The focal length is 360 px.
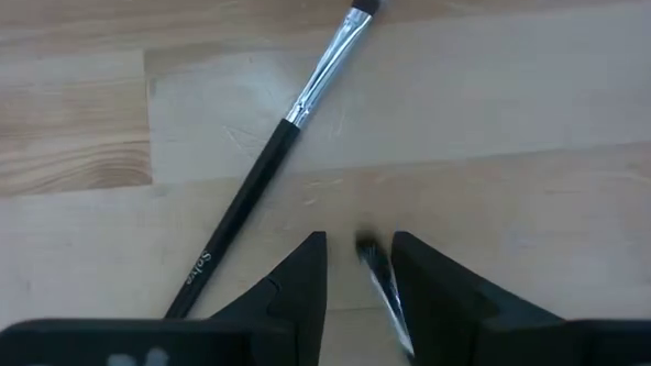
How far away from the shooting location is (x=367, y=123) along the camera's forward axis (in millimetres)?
107

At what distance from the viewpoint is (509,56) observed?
0.106 m

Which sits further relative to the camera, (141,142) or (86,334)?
(141,142)

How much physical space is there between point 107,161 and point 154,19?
45mm

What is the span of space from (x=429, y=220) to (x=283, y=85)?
59 millimetres

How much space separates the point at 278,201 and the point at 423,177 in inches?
1.73

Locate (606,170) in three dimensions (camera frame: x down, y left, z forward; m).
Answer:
(-0.004, -0.084, 0.106)

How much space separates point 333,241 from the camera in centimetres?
10.7

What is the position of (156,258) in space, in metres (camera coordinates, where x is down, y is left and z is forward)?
(0.023, 0.051, 0.108)

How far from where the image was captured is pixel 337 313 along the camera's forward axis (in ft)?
0.352

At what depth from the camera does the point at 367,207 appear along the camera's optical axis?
0.107m

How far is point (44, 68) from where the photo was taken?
0.108 meters

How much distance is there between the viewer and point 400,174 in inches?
4.20

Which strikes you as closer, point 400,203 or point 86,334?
point 86,334

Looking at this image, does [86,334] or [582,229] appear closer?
[86,334]

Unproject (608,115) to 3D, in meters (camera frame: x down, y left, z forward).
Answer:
(-0.020, -0.085, 0.106)

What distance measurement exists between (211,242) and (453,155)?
0.076 m

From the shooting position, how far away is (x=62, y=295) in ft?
0.357

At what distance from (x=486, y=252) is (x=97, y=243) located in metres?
0.118

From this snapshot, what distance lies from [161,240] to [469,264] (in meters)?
0.093

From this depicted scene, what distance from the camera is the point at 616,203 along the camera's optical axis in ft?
0.346
